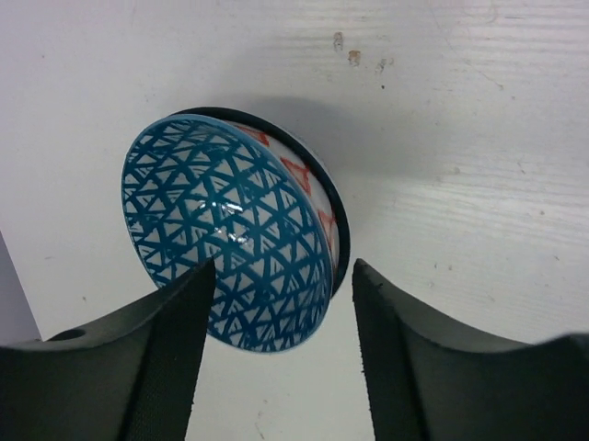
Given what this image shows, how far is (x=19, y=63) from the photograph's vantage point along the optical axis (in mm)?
245

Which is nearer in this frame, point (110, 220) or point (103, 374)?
point (103, 374)

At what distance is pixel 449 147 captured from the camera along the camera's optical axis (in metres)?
0.182

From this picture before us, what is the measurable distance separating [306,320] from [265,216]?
2.27 inches

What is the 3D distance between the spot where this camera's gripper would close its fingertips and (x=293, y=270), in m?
0.033

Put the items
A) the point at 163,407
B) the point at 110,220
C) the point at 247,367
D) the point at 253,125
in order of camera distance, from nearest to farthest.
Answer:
the point at 163,407 < the point at 253,125 < the point at 110,220 < the point at 247,367

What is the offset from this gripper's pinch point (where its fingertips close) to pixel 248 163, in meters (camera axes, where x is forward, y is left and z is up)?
(0.029, 0.017, 0.054)

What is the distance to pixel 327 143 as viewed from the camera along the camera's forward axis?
201 millimetres

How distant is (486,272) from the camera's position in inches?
8.07

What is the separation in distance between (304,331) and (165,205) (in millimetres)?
98

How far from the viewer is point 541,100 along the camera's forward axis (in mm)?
161

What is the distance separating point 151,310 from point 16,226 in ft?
1.074

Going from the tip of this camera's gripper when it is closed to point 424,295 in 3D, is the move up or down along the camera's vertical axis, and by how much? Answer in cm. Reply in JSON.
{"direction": "down", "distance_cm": 2.1}

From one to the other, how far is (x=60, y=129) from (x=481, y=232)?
0.292 meters

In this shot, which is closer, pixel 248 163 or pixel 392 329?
pixel 392 329

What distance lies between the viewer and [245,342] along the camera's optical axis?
179 millimetres

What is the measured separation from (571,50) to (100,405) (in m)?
0.205

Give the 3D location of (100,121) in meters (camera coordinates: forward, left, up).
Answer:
(0.244, 0.137, 0.070)

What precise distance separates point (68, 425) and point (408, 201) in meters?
0.178

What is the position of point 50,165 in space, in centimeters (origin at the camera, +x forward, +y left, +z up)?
(28.0, 19.7, 4.5)

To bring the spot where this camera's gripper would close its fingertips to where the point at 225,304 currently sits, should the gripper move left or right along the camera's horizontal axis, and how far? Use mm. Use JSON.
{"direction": "left", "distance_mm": 32}

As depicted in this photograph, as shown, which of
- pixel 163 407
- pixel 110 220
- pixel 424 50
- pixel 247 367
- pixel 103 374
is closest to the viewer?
pixel 103 374

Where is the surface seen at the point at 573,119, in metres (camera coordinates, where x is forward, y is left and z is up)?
(0.160, -0.124, 0.047)

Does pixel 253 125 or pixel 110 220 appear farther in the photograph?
pixel 110 220

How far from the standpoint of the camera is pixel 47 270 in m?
0.344

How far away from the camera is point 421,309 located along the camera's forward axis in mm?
91

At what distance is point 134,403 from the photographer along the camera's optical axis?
79mm
